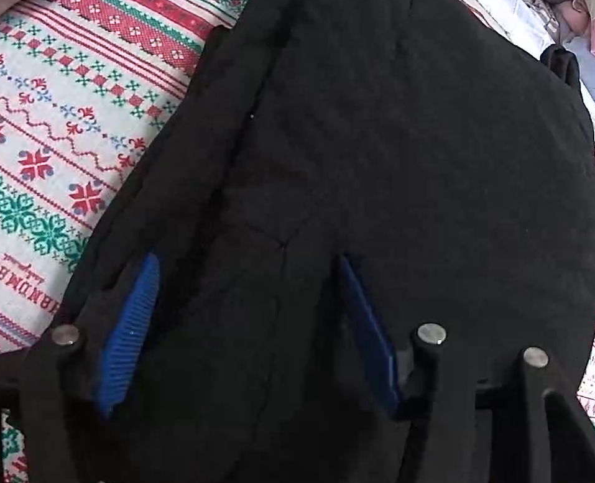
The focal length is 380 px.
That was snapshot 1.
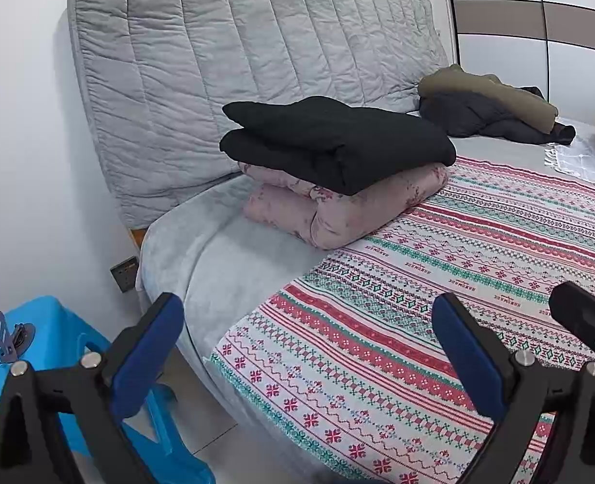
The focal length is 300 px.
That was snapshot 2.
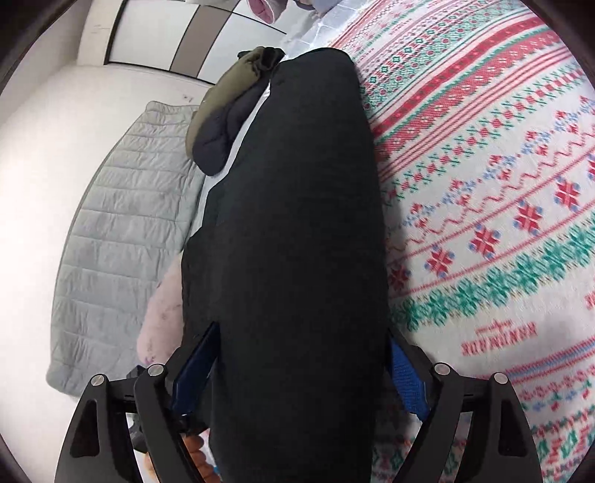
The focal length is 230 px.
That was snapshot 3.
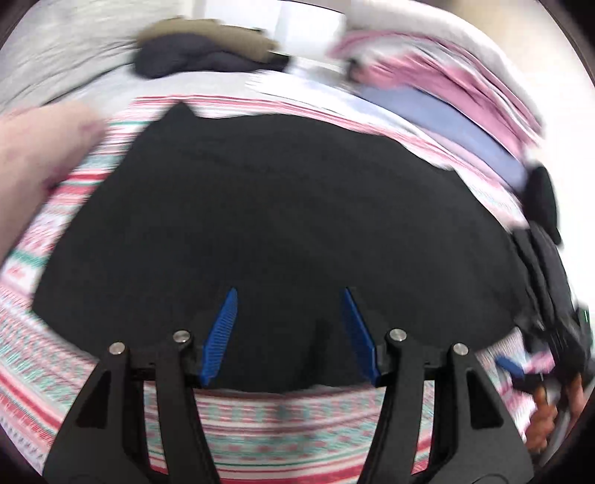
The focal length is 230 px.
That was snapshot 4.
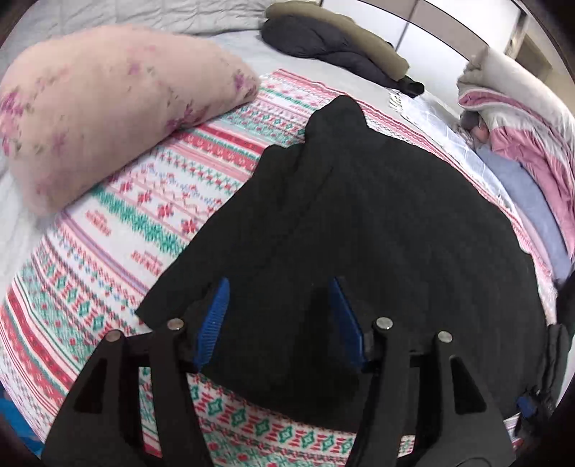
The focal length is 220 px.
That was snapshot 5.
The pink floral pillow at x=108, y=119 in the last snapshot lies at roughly 12.1 cm from the camera.
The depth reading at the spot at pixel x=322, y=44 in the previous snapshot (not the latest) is 127.1 cm.
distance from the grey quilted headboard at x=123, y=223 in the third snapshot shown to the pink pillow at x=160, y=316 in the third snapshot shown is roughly 63.9 cm
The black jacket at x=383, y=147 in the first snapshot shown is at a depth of 14.7 cm.
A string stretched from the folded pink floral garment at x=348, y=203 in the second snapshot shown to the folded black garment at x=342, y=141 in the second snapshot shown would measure 10.6 cm.
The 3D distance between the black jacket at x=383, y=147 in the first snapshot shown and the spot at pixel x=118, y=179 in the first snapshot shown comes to 11.2 cm.
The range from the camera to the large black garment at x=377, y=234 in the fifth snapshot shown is 16.7 cm.
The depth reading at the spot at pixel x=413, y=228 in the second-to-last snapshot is 25.9 cm.
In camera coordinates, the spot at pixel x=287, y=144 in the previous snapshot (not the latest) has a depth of 30.2 cm.
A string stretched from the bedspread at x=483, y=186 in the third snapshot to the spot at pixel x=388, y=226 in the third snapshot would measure 7.1 cm.
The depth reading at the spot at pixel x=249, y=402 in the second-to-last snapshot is 13.9 cm.
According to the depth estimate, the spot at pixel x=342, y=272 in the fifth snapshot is 15.5 cm from the camera.
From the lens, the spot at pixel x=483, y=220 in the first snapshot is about 16.2 cm away.
